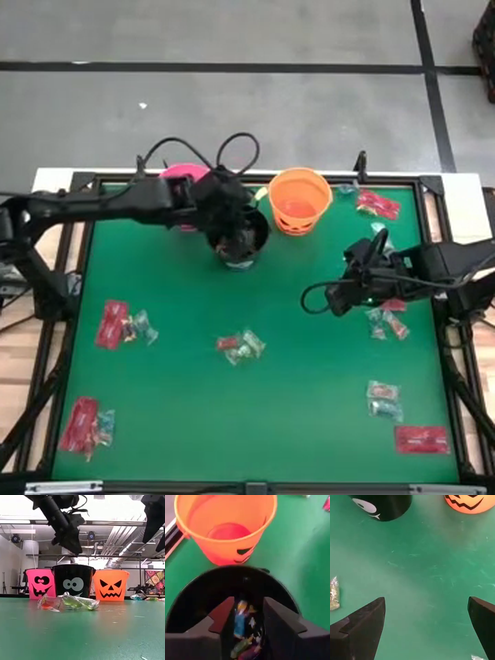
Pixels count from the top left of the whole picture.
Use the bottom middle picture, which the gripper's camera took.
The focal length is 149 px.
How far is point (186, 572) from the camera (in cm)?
30.0
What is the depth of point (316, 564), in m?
0.307
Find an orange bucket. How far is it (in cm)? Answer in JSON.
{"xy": [227, 532], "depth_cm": 32.2}
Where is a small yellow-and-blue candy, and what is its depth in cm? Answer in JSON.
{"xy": [241, 615], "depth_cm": 25.7}
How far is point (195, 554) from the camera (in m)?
0.313
